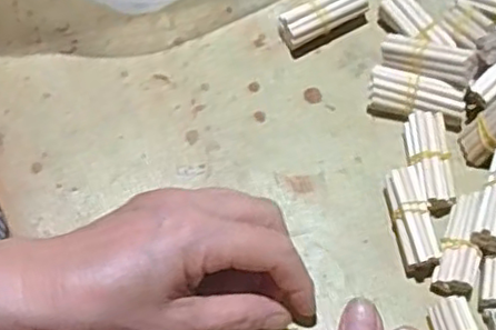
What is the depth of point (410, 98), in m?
0.392
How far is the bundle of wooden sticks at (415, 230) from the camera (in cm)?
38.0
